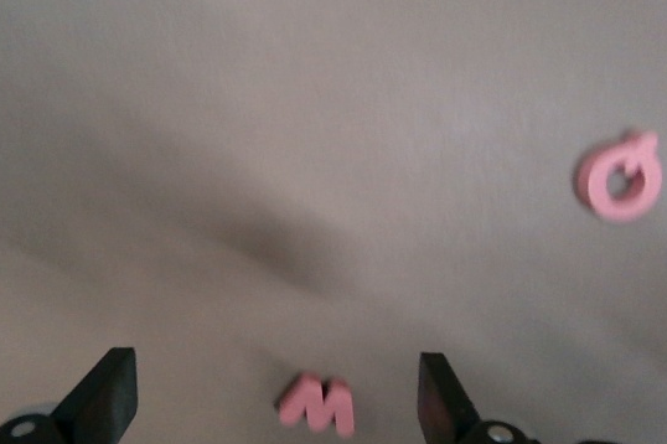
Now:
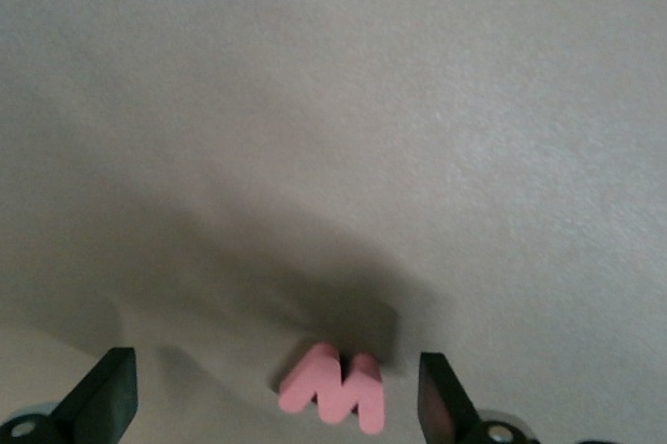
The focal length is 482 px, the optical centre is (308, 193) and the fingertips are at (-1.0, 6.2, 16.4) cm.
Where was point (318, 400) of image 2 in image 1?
[307, 414]
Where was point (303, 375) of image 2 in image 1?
[296, 395]
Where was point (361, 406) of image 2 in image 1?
[337, 416]
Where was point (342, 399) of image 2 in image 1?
[324, 412]
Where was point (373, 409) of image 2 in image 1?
[346, 419]
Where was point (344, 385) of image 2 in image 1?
[324, 400]
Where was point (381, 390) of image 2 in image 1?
[350, 403]
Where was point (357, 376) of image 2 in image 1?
[334, 393]
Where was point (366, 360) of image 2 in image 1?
[340, 382]
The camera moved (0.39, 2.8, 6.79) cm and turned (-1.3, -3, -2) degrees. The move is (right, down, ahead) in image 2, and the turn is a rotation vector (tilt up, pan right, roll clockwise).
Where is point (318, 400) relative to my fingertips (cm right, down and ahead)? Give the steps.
Match in image 1: (307, 414)
Lens distortion: small
Corrected for the turn = (307, 414) rotated by (1.3, 3, 2) degrees = (325, 401)
Parallax in x = 325 − 318 = 7 px, too small to triangulate
Estimated depth ≈ 15.2 cm
Right of the camera = (x − centre x) × depth / focal length = (318 − 308) × 15.2 / 482 = 0.3 cm
Down from the camera = (y − centre y) × depth / focal length = (400 − 193) × 15.2 / 482 = 6.5 cm
From the fingertips = (right, down, depth) − fingertips = (0.3, 6.5, 15.2) − (-1.0, 6.2, 16.4) = (1.3, 0.3, -1.2) cm
Between the fingers? yes
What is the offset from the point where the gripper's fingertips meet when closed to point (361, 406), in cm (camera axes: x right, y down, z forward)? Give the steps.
Match in image 1: (337, 416)
Lens distortion: small
Corrected for the turn = (337, 416) rotated by (1.3, 3, 2) degrees = (354, 405)
Parallax in x = 354 − 361 = -7 px, too small to triangulate
Estimated depth ≈ 15.2 cm
Right of the camera = (x − centre x) × depth / focal length = (361 − 308) × 15.2 / 482 = 1.7 cm
Down from the camera = (y − centre y) × depth / focal length = (406 − 193) × 15.2 / 482 = 6.7 cm
From the fingertips = (right, down, depth) − fingertips = (1.7, 6.7, 15.2) − (-1.0, 6.2, 16.4) = (2.7, 0.5, -1.2) cm
Between the fingers? maybe
